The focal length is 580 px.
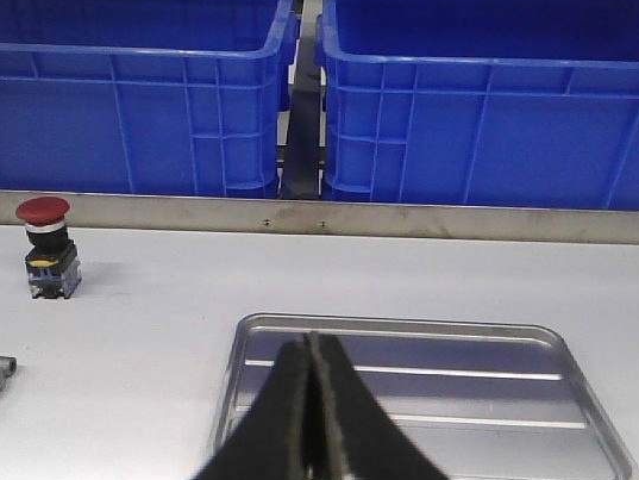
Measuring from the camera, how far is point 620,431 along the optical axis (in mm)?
371

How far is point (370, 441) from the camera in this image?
7.8 centimetres

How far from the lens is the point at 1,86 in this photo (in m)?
0.522

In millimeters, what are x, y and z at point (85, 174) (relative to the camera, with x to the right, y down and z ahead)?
(-234, -65, 578)

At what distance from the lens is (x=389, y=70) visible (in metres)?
0.509

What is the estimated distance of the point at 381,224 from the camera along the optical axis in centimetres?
59.3

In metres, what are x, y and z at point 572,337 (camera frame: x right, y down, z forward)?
(0.191, 0.073, 0.455)

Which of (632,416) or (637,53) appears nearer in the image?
(632,416)

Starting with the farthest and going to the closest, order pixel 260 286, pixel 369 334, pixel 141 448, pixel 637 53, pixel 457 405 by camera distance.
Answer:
1. pixel 637 53
2. pixel 260 286
3. pixel 369 334
4. pixel 457 405
5. pixel 141 448

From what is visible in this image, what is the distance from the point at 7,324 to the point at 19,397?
89 millimetres

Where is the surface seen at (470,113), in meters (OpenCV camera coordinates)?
(0.137, -0.114, 0.534)

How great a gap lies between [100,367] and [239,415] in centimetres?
11.0

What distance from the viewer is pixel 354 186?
0.584m

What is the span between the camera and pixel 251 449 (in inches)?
3.02

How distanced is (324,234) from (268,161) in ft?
0.305

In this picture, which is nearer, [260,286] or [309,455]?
[309,455]

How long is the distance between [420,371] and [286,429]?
34.3 cm

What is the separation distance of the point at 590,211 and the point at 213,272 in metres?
0.369

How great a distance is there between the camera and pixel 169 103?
53.1 cm

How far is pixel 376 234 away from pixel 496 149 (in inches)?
5.53

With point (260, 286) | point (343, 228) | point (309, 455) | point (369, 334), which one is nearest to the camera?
point (309, 455)

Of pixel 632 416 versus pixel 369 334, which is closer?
pixel 632 416

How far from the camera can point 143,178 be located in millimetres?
580
